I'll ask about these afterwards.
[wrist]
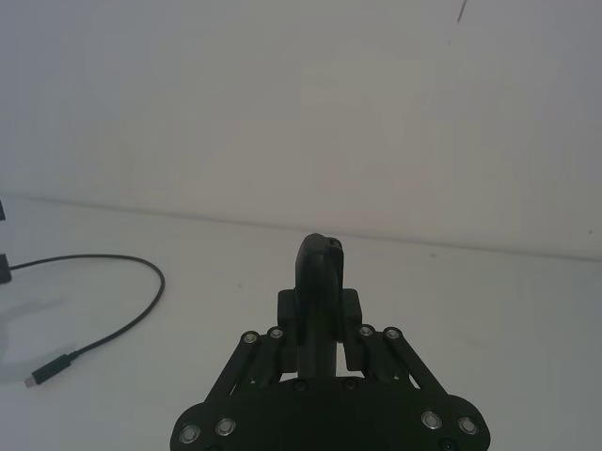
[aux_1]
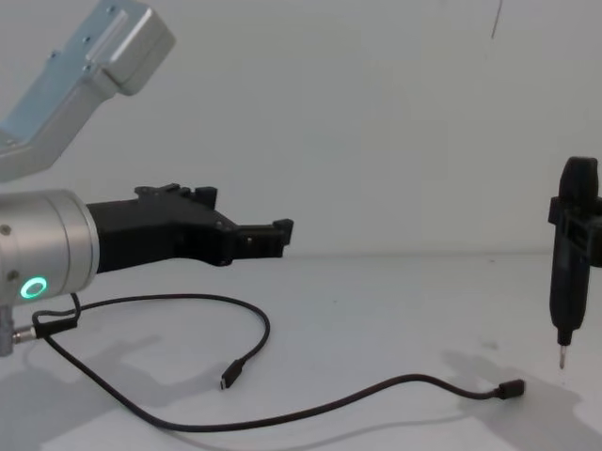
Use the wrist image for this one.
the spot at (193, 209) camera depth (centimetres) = 66
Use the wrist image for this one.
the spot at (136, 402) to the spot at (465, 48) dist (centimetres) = 53
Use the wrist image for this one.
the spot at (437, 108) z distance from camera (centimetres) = 49
